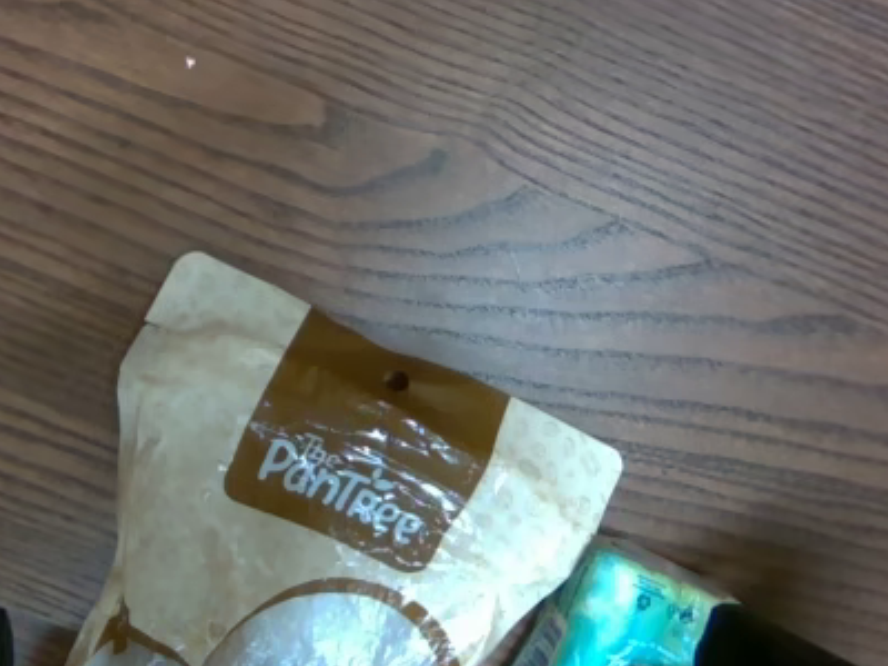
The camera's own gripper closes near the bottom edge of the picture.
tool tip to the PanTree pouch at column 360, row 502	122 mm.
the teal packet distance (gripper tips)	154 mm.
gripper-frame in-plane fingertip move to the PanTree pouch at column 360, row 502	Right: 4 mm; down: 56 mm.
